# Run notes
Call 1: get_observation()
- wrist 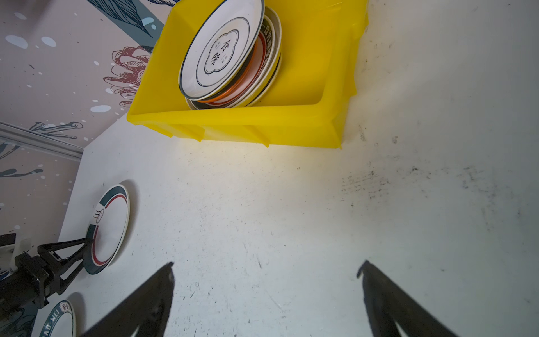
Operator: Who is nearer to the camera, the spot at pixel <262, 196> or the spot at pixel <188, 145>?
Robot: spot at pixel <262, 196>
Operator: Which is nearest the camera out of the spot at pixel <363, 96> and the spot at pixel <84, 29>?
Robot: spot at pixel <363, 96>
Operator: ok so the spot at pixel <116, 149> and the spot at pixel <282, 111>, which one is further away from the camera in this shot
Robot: spot at pixel <116, 149>
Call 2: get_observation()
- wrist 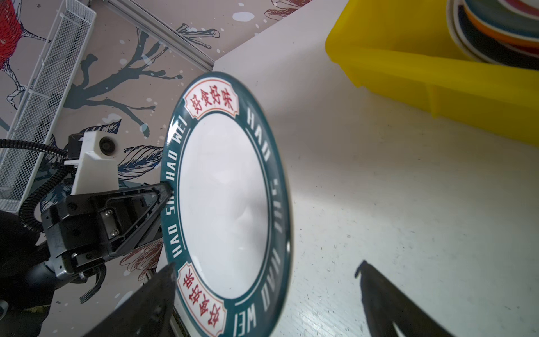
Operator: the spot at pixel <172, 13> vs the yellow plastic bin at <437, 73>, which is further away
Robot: spot at pixel <172, 13>
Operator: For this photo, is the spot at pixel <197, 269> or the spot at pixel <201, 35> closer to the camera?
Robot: spot at pixel <197, 269>
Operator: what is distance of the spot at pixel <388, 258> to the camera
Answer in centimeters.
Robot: 20.2
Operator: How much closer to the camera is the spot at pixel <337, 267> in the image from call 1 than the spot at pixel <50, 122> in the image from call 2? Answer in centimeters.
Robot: 25.8
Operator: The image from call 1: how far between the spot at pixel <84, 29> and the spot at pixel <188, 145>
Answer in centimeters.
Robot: 35.8
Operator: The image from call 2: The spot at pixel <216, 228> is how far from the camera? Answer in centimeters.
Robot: 15.3
